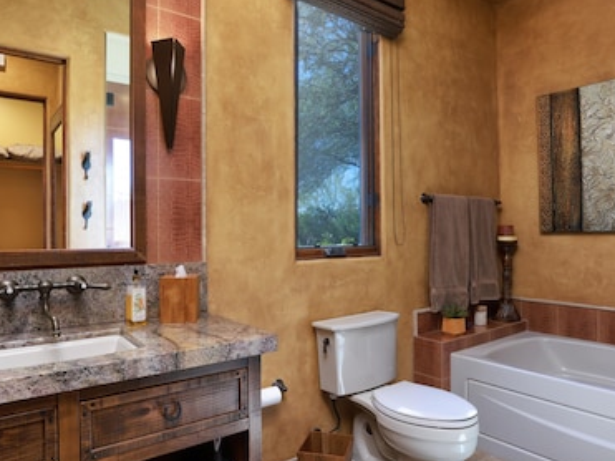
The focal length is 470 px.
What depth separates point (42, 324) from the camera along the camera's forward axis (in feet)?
5.16

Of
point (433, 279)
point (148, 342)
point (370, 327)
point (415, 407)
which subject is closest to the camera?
point (148, 342)

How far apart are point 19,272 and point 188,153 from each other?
738 mm

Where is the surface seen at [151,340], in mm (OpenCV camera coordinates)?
(-471, 333, 1442)

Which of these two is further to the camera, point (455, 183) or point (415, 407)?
point (455, 183)

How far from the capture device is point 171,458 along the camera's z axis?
1835 mm

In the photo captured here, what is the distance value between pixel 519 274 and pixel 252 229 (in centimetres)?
212

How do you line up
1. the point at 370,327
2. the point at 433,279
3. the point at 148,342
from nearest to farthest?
the point at 148,342, the point at 370,327, the point at 433,279

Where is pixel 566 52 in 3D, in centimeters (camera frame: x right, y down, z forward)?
(167, -115, 300)

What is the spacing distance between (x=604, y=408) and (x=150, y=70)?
2.40 m

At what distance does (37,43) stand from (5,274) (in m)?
0.78

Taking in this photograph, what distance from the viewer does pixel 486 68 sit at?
10.8ft

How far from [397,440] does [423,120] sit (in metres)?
1.81

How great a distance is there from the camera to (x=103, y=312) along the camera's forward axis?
66.7 inches

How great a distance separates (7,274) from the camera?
60.6 inches

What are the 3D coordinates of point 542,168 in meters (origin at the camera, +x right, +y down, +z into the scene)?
(1.58, -0.42, 3.13)

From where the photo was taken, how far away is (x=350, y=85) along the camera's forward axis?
8.56 ft

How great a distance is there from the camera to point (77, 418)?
1.18 m

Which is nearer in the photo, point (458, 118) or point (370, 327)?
point (370, 327)

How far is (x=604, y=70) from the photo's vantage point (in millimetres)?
2827

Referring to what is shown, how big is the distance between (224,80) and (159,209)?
2.09 ft

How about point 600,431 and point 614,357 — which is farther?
point 614,357

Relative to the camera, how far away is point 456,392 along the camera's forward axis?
8.67 ft
